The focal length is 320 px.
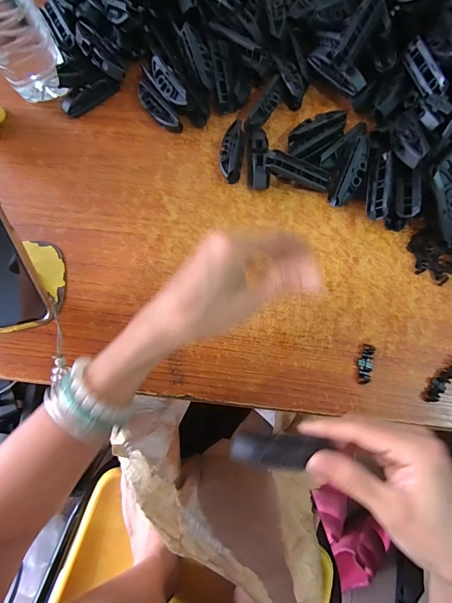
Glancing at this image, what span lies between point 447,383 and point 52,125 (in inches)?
19.33

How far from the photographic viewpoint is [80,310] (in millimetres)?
311

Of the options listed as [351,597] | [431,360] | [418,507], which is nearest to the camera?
[418,507]

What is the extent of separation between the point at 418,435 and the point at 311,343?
0.117 m

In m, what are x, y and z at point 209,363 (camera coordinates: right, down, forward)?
(-0.015, 0.057, 0.300)

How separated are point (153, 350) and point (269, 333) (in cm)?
12.7

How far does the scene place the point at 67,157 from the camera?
1.205 ft

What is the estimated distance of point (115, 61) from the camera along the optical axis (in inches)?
14.19

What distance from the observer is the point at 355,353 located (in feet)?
0.984

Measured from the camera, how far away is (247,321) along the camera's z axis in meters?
0.310

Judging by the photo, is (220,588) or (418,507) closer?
(418,507)

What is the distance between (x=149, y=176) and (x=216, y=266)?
0.644 ft

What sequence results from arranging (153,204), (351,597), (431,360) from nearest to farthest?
1. (431,360)
2. (153,204)
3. (351,597)

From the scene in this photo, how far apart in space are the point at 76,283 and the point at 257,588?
318mm

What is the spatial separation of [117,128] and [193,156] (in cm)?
9.8

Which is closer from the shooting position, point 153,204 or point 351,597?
point 153,204

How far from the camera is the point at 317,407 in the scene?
0.949 ft

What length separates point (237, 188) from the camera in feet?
1.140

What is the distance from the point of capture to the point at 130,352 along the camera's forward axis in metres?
0.217

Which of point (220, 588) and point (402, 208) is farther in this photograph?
point (220, 588)

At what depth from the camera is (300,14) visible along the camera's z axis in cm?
36.5

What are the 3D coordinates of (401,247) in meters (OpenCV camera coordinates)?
(0.175, -0.054, 0.325)

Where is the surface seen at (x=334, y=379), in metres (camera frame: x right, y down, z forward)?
(0.098, 0.071, 0.295)
